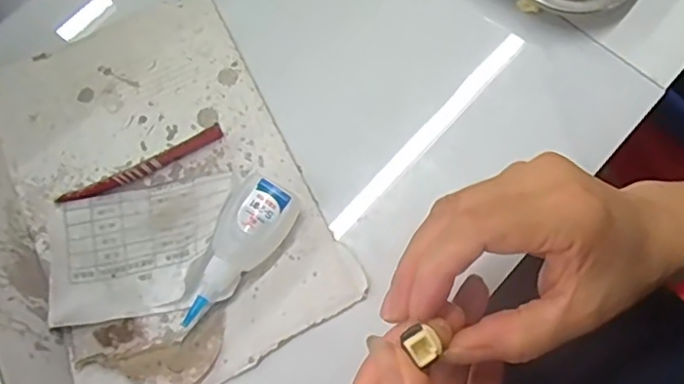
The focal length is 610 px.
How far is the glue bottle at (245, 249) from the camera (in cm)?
33.3
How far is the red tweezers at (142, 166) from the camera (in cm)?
35.9
